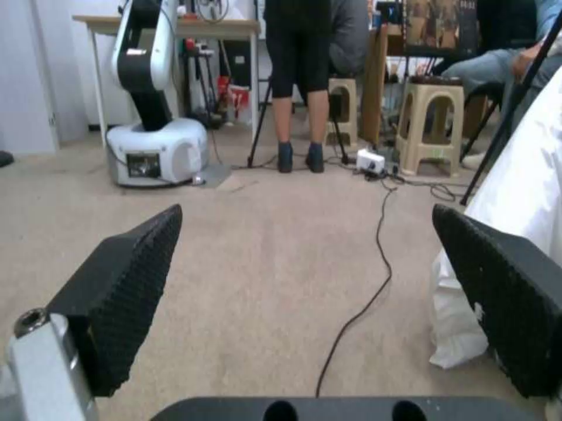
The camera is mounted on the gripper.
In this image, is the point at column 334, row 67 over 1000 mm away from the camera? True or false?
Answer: True
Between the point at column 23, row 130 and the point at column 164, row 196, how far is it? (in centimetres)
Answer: 152.6 cm
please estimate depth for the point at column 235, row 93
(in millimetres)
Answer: 3152 mm
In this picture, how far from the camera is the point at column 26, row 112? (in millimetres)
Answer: 2106 mm
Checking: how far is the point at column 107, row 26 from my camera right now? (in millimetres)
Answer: 1962 mm
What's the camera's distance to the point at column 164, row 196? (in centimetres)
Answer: 148.5 cm
